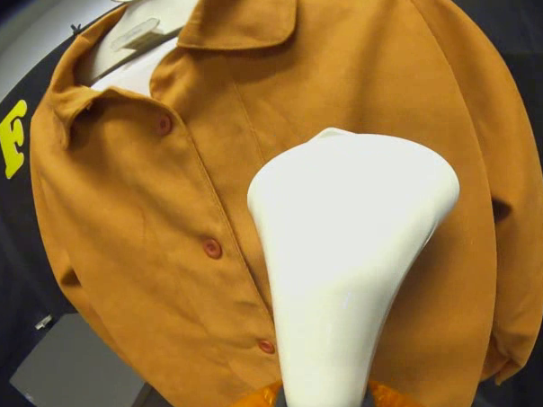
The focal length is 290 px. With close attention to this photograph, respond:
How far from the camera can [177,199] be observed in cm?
19.2

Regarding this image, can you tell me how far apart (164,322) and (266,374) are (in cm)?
10.7

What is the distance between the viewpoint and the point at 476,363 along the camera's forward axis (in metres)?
0.16

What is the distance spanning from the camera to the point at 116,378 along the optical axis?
30.7 centimetres

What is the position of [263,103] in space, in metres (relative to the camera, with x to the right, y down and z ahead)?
(-0.007, -0.068, 0.165)

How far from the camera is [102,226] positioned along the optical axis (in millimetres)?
223

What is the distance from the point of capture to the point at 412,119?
151mm

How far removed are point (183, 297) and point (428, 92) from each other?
0.24 metres

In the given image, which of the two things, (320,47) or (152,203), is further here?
(152,203)

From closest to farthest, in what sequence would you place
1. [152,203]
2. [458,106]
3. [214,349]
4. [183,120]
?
[458,106] → [183,120] → [152,203] → [214,349]

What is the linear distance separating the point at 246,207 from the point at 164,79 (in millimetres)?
115

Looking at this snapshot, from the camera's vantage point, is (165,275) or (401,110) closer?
(401,110)

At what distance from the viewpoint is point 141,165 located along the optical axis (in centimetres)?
19.2

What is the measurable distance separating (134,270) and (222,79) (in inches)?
7.16

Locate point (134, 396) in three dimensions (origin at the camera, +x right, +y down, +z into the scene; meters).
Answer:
(-0.190, 0.256, 0.262)

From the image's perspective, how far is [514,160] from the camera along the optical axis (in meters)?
0.14

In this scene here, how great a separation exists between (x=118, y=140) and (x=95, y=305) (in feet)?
0.62

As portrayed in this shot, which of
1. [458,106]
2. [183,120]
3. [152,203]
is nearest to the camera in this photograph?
[458,106]

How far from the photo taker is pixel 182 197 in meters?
0.19

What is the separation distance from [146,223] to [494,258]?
250 mm

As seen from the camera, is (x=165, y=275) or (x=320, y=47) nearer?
(x=320, y=47)

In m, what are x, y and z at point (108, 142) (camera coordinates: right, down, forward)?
(-0.124, -0.058, 0.194)

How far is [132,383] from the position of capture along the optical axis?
0.29m
